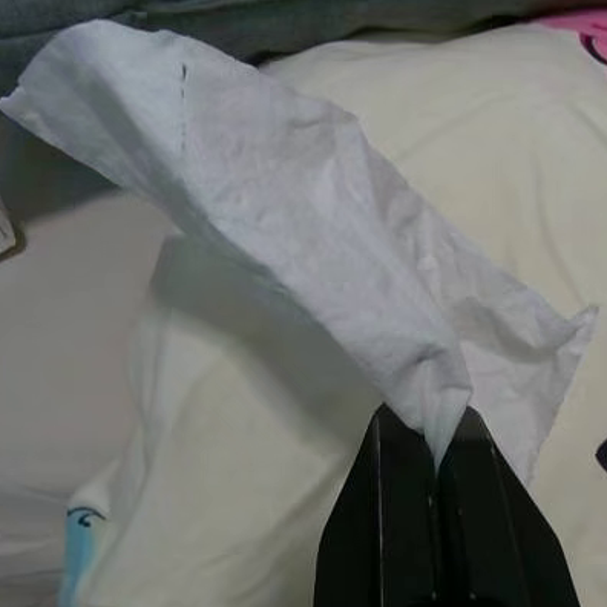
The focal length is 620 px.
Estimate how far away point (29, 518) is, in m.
0.233
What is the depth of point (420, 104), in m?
0.215
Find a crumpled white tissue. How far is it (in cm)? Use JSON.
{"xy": [292, 253], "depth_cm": 9.5}
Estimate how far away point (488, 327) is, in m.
0.127
